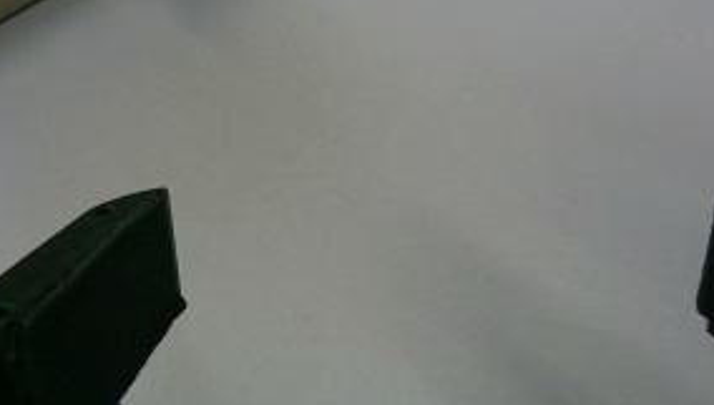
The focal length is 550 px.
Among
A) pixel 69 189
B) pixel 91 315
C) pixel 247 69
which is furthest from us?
pixel 247 69

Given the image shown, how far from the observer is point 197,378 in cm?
18.0

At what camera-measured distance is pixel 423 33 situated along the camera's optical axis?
0.25m

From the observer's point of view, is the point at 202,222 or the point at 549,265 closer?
the point at 549,265

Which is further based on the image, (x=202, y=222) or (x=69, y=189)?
(x=69, y=189)

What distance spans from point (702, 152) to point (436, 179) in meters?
0.09

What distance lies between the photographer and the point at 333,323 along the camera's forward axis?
0.18 m

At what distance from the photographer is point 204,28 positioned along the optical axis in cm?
30.4

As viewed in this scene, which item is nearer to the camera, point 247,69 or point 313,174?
point 313,174

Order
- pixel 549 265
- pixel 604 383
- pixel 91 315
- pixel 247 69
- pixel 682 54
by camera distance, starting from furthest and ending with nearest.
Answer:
pixel 247 69
pixel 682 54
pixel 549 265
pixel 604 383
pixel 91 315

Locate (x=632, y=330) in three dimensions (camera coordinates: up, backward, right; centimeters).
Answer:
(-3.6, -15.2, 7.8)

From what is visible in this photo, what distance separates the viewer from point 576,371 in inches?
5.90

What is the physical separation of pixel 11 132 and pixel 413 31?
21.3cm

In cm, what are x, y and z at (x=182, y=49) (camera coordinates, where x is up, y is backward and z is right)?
(8.4, -29.8, -9.5)

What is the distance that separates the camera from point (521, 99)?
0.701 feet

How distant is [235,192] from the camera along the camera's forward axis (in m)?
0.22

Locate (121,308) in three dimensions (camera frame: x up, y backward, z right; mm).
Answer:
(-15, -78, -32)

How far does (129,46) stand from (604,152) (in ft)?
0.85

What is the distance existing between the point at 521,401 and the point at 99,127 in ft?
0.76

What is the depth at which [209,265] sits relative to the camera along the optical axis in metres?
0.20

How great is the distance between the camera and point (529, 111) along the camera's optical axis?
8.23 inches

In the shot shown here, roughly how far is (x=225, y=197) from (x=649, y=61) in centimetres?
17.8

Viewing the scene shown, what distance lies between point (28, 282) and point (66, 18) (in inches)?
13.63
